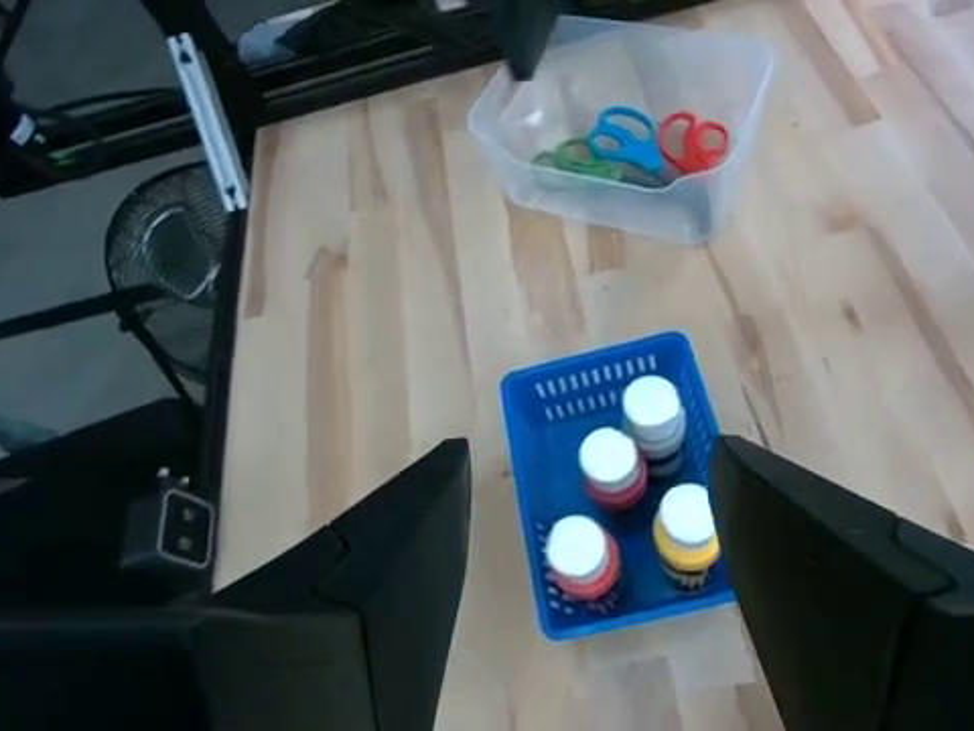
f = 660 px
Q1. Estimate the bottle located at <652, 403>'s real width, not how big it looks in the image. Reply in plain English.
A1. The bottle located at <652, 403>: about 1.2 in.

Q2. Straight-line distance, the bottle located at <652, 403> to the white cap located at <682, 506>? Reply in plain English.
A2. Best guess: 2.1 in.

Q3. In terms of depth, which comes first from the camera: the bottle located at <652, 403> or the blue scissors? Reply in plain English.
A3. It's the bottle.

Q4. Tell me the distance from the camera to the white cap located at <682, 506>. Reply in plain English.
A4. Somewhere near 11.6 in.

